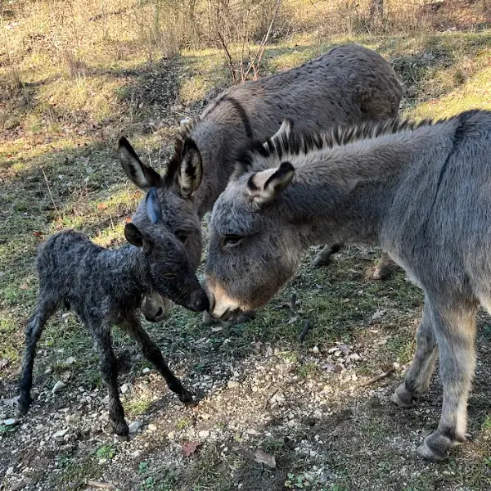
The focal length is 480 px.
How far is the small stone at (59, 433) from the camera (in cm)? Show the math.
Edges: (52, 435), (67, 432)
Real size ≈ 11.8 cm
Size in pixels = sqrt((67 - 52)^2 + (435 - 432)^2) = 15 px
Depth = focal length * real size / size in pixels = 480 * 11.8 / 15 = 377.6 cm
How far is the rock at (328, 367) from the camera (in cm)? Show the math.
Edges: (320, 367), (335, 368)
Real size ≈ 12.0 cm
Size in pixels = sqrt((335 - 320)^2 + (368 - 367)^2) = 15 px
Depth = focal length * real size / size in pixels = 480 * 12.0 / 15 = 384.0 cm
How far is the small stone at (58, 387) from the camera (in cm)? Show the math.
Edges: (52, 393), (63, 382)
Real size ≈ 13.4 cm
Size in pixels = sqrt((63 - 52)^2 + (393 - 382)^2) = 16 px
Depth = focal length * real size / size in pixels = 480 * 13.4 / 16 = 402.0 cm
